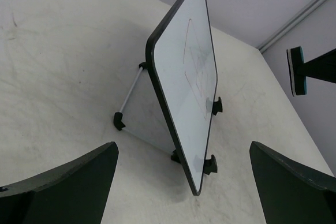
Prompt: Going 40cm along the direction the fingers point: short of the thin white leg at pixel (132,86) still?
Response: No.

Prompt: Which direction, left or right, aligns the end effector with the thin white leg at pixel (132,86)? Answer in a sentence.
Response: In this image, the thin white leg at pixel (132,86) sits on the gripper's left.

